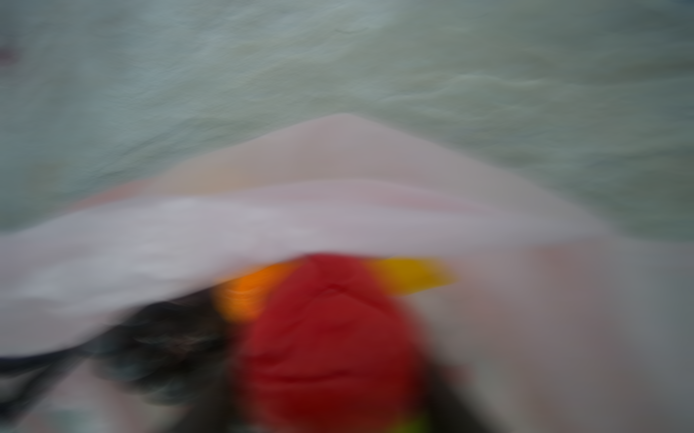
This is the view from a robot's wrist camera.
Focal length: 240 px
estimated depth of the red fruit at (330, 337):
2.9 inches
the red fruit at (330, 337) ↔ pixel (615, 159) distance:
9.7 inches
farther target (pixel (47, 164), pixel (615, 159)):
Pixel (47, 164)
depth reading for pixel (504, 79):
7.6 inches
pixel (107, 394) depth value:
5.7 inches
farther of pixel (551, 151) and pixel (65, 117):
Pixel (65, 117)
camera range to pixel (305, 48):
8.5 inches
